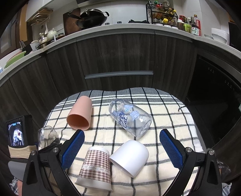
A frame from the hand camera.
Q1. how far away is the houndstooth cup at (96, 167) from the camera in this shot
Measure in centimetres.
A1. 13.0

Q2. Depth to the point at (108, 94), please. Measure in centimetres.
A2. 41.6

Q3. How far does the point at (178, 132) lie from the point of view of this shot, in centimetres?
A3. 23.0

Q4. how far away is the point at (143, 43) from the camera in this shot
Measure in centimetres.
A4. 59.0

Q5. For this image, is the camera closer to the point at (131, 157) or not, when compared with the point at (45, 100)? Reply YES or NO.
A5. YES

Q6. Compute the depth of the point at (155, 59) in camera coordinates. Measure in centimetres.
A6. 66.4

